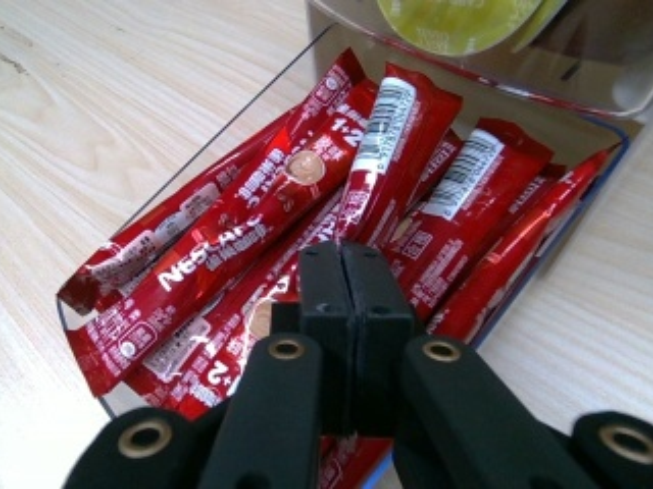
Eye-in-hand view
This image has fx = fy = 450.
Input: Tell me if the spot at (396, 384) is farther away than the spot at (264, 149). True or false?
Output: false
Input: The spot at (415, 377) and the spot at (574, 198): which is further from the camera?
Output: the spot at (574, 198)
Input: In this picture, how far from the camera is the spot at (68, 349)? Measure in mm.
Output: 204 millimetres
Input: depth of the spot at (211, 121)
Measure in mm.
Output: 284 millimetres
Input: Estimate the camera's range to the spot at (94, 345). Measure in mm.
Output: 137 millimetres
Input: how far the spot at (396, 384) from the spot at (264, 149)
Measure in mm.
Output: 117 millimetres
